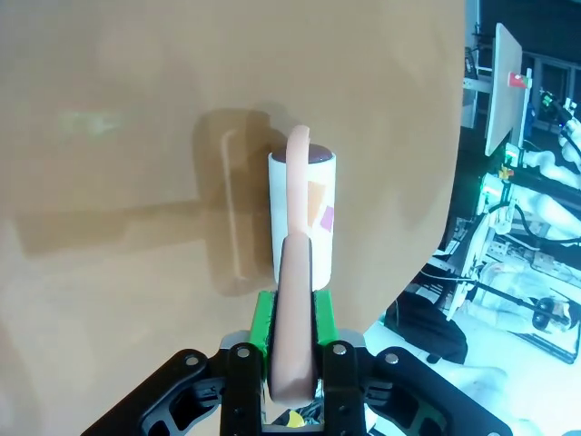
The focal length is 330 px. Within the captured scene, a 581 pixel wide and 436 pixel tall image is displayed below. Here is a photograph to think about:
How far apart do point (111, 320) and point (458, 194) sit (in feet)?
5.177

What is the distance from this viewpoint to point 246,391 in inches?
3.42

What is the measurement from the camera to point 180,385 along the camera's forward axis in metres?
0.088

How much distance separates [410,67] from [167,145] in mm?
311

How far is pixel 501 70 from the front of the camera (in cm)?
111.0

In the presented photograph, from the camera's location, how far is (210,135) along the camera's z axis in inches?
7.34

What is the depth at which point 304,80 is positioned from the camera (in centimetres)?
22.9

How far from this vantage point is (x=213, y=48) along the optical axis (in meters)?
0.167

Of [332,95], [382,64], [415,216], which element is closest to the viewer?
[332,95]

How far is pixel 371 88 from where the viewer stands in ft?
0.972

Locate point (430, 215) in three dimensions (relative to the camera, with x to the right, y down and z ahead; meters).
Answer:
(0.255, -0.014, 0.558)

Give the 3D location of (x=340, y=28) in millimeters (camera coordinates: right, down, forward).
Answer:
(42, -161, 238)

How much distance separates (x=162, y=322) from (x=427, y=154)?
0.421 m

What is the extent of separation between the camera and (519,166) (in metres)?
1.809

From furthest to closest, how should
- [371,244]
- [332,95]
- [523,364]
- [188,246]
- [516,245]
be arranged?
[516,245]
[523,364]
[371,244]
[332,95]
[188,246]

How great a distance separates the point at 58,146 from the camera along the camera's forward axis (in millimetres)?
124

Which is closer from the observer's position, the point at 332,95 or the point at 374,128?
the point at 332,95

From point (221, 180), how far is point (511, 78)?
69.56 inches

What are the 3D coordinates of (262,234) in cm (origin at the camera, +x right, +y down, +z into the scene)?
(-2.0, 0.9, 24.7)

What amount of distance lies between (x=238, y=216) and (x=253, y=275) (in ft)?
0.179

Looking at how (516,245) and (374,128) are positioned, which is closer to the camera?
(374,128)

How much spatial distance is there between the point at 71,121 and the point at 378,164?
0.301 metres

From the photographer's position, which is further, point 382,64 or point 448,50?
point 448,50
